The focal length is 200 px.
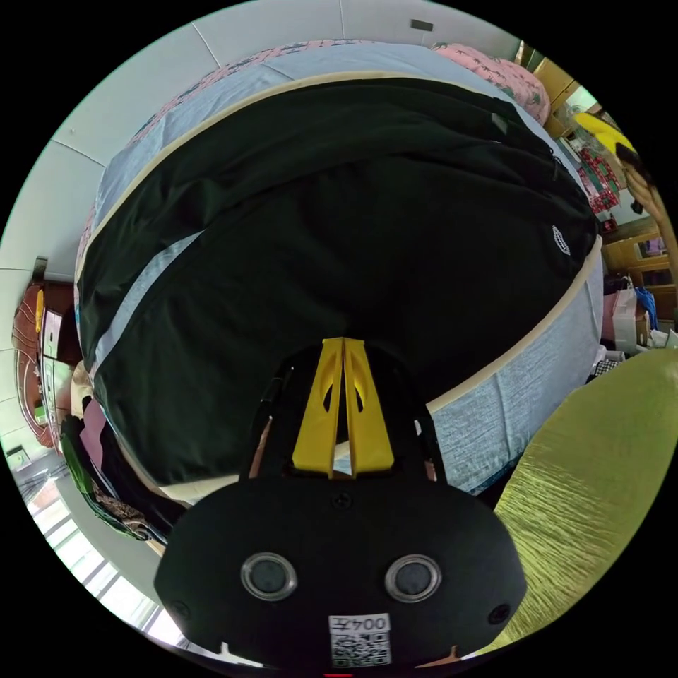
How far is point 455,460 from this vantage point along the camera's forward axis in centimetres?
38.5

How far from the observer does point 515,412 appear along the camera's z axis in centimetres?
37.1

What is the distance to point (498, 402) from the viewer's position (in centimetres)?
37.3

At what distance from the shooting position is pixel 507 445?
1.233ft

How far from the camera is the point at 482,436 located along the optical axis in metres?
0.380

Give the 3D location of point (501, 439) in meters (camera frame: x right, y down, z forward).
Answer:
(0.404, 0.239, 0.377)

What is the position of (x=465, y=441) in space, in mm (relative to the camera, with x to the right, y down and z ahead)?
(287, 225, 382)

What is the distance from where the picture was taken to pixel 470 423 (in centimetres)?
37.9

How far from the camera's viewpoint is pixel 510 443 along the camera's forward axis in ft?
1.231

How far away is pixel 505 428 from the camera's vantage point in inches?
14.76

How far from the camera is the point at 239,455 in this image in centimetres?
37.9
